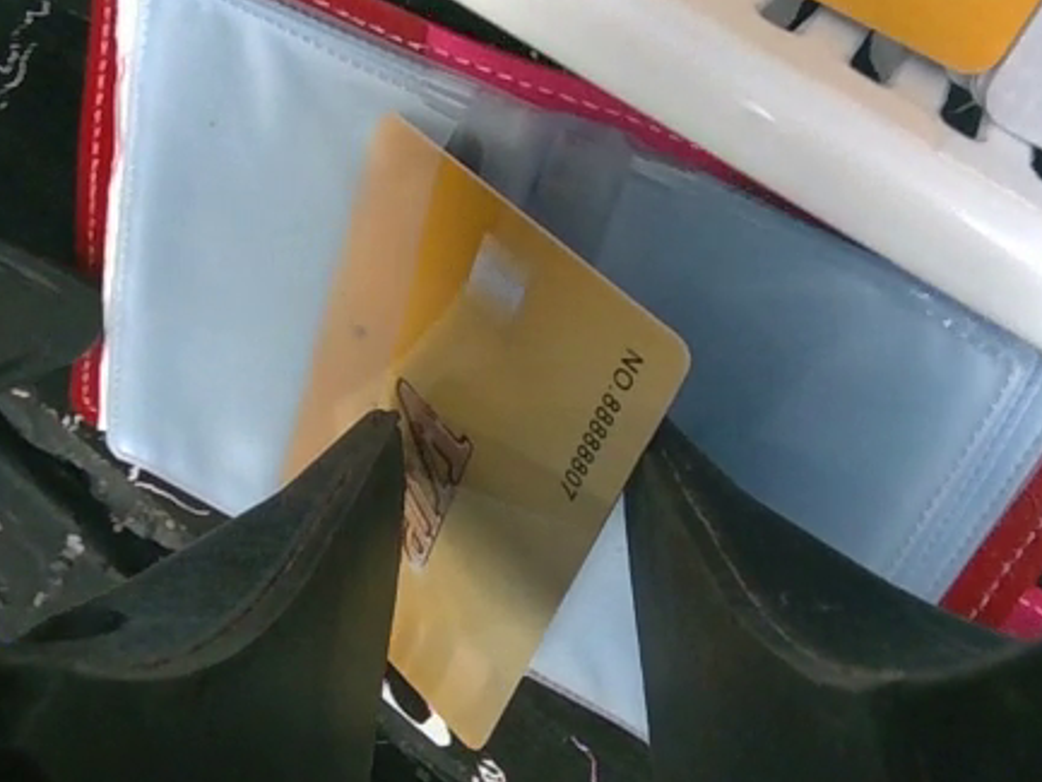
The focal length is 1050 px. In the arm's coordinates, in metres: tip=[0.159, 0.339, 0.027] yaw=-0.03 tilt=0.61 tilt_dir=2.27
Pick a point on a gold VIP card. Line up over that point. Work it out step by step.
Gold VIP card: at (477, 333)
Going straight down, the gripper lands at: (513, 430)
Gap right in the picture ≈ -0.003 m
Gap up in the picture ≈ 0.018 m
Picture right, in the arm's axes = (cos(yaw), sin(yaw)) = (cos(-0.03), sin(-0.03)) = (1.000, -0.030)
Picture up, in the arm's axes = (-sin(yaw), cos(yaw)) = (0.030, 1.000)
Move = gap right × picture right + gap up × picture up = -0.003 × (1.000, -0.030) + 0.018 × (0.030, 1.000) = (-0.002, 0.018) m
New position = tip + move = (0.159, 0.339) + (-0.002, 0.018) = (0.157, 0.357) m
Length of the move = √((-0.002)² + 0.018²) = 0.018 m
Lined up already (within 0.02 m)? 0.018 < 0.02, so yes
